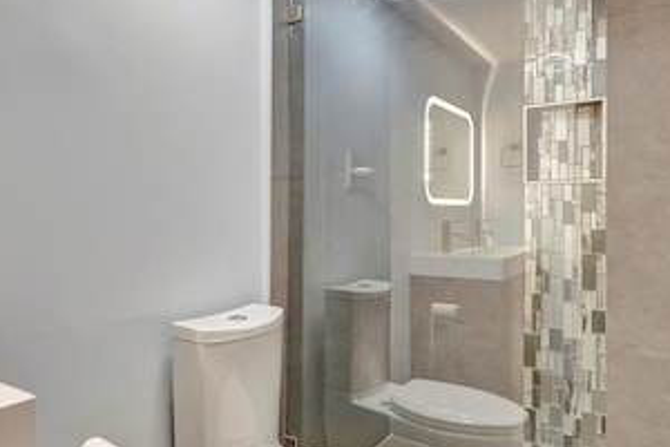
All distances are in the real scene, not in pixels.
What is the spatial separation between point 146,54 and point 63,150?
0.38 meters

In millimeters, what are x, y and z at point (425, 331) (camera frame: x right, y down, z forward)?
(327, 388, 1927)

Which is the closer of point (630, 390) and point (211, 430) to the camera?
point (211, 430)

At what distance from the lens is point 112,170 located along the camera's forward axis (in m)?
1.42

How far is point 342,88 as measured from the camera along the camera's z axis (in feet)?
6.49

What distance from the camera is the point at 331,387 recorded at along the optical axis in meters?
2.03

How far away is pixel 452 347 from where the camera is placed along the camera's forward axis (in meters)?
1.89

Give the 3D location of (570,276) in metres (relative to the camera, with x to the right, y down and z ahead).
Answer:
(0.76, 0.17, 1.72)

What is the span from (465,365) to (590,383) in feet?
1.35

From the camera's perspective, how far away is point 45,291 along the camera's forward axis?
1.28 meters

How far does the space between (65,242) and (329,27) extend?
1.20 m

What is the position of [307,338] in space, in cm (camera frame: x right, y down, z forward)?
(-10, 43, 202)

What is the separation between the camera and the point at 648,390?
6.74 feet

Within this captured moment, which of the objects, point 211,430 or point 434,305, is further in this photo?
point 434,305

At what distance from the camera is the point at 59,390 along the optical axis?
1308mm

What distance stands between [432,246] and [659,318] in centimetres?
96

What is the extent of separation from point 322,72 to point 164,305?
101cm

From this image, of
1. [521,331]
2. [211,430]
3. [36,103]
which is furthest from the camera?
[521,331]

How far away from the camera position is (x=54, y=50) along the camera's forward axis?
1287 millimetres

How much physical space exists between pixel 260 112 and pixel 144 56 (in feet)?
1.65

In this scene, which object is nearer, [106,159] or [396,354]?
[106,159]

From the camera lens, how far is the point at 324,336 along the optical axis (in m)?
2.05

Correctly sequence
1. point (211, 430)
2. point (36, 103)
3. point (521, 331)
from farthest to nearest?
point (521, 331), point (211, 430), point (36, 103)
